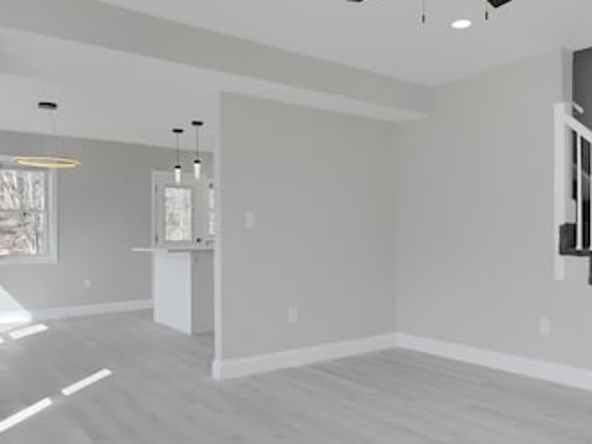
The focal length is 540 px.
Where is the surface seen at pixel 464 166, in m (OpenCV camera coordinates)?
(1.53, -0.49, 4.80)

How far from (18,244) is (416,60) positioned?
238 inches

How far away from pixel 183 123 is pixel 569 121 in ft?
15.1

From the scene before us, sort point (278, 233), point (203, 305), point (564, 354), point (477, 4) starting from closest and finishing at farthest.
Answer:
point (477, 4) → point (564, 354) → point (278, 233) → point (203, 305)

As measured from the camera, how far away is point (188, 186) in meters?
9.28

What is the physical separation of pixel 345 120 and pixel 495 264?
1.93 metres

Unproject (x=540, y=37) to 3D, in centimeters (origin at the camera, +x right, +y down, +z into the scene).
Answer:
(175, -132, 381)

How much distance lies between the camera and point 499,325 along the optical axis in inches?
175

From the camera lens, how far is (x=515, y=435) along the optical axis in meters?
2.94

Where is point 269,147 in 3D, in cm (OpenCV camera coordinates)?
(-21, -63, 469)

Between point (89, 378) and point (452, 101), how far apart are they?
12.8 feet

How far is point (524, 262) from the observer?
4263mm

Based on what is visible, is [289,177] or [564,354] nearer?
[564,354]

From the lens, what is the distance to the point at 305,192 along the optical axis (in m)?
4.89

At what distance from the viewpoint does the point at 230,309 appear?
14.4 feet

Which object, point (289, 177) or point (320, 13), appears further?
point (289, 177)

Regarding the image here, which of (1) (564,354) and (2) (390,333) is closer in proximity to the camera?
(1) (564,354)

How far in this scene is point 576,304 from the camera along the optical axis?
12.8 ft

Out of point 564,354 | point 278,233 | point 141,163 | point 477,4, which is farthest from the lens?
point 141,163

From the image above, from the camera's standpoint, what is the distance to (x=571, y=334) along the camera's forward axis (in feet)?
12.8

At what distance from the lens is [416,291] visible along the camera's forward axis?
5.26 metres

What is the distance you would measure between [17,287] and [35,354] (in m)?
2.49

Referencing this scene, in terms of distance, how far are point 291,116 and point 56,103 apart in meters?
2.76
